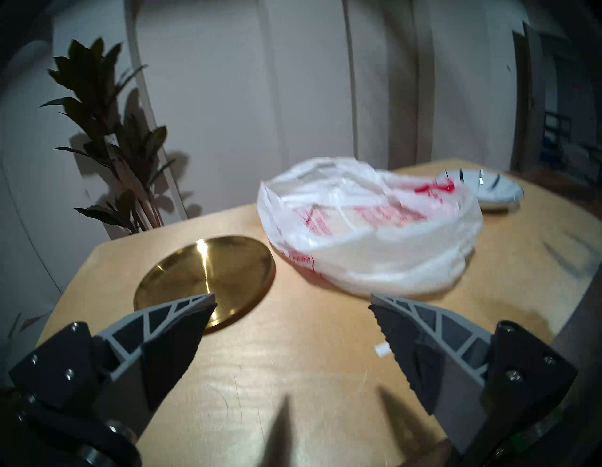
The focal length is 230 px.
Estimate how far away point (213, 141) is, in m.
1.521
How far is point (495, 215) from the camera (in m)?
0.409
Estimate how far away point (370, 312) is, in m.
0.276
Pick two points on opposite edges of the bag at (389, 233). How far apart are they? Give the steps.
True span ≈ 36.1 cm
Edge pixels: (257, 205), (471, 251)
Apparent span = √((471 − 257)² + (251 − 205)²) = 219 px
